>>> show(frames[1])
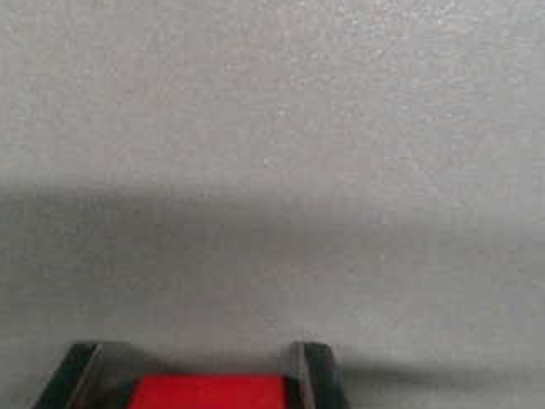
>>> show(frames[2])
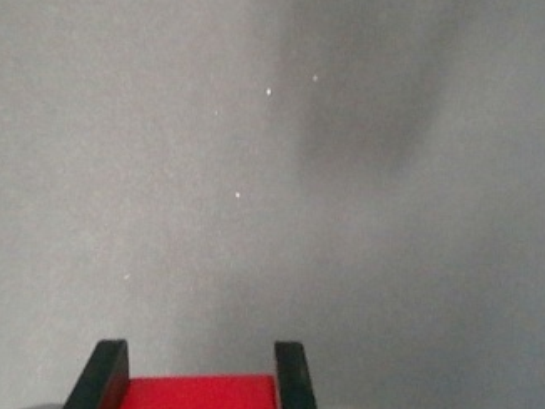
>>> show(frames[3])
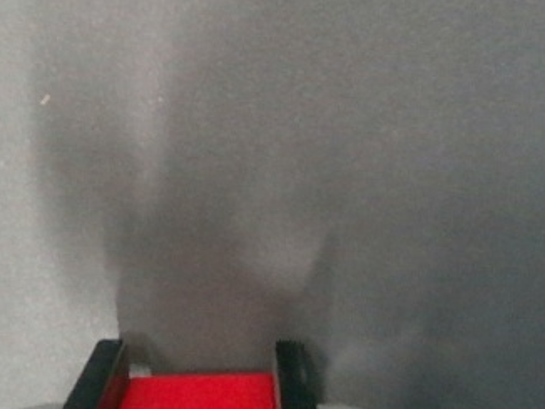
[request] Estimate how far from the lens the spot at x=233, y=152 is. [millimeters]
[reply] 150 millimetres.
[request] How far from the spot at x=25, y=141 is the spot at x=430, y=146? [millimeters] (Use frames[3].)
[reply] 94 millimetres.
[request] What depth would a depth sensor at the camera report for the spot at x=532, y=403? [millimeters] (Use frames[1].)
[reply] 164 millimetres.
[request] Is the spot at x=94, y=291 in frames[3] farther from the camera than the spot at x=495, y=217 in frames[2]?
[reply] No.
